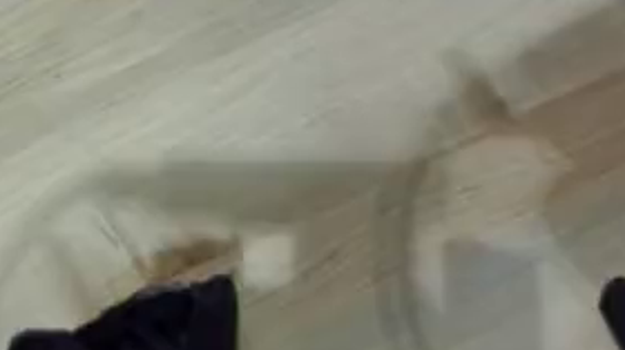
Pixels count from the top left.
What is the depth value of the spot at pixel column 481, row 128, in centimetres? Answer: 42.1 centimetres from the camera.
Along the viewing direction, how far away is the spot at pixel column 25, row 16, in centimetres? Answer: About 40.6 centimetres from the camera.
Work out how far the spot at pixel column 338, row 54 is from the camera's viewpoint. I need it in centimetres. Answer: Close to 41.9 centimetres.
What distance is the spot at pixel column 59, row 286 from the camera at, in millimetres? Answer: Roughly 393 millimetres.
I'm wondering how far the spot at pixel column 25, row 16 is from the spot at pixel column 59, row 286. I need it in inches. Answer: 5.4 inches or so.
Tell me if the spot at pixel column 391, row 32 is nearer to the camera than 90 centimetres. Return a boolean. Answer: true
